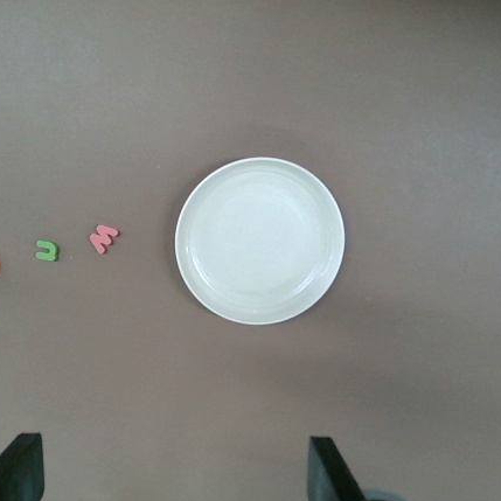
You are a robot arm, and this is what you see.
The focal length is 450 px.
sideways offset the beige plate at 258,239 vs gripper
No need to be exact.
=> right 3 inches
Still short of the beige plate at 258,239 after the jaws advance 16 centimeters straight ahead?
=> yep
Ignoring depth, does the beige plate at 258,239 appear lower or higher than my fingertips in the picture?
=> higher
